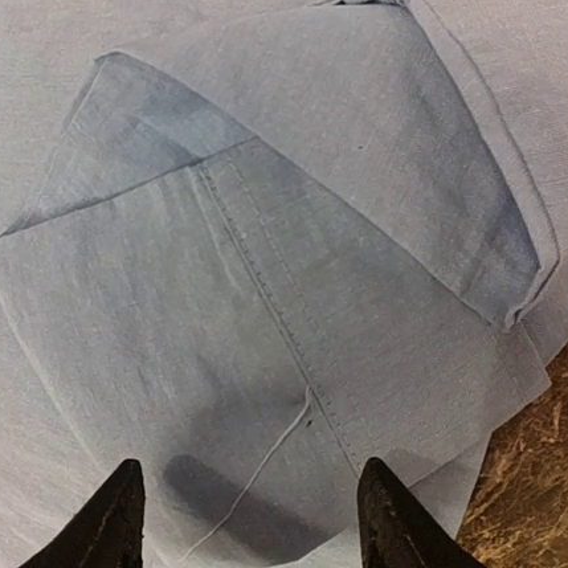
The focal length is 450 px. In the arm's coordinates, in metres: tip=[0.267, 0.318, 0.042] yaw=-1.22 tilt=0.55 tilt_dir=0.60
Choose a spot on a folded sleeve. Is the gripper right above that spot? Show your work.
Folded sleeve: at (302, 197)
Going straight down, the gripper lands at: (260, 460)
Error right in the picture ≈ 0.011 m
Error up in the picture ≈ 0.066 m
Picture right, in the arm's axes = (cos(yaw), sin(yaw)) = (cos(-1.22), sin(-1.22)) = (0.344, -0.939)
Picture up, in the arm's axes = (-sin(yaw), cos(yaw)) = (0.939, 0.344)
Move = error right · picture right + error up · picture up = 0.011 · (0.344, -0.939) + 0.066 · (0.939, 0.344) = (0.066, 0.012) m
Goal = tip + move = (0.267, 0.318) + (0.066, 0.012) = (0.333, 0.330) m
Distance to move = √(0.066² + 0.012²) = 0.067 m
Lined up (within 0.02 m)? 0.067 ≥ 0.02, so no
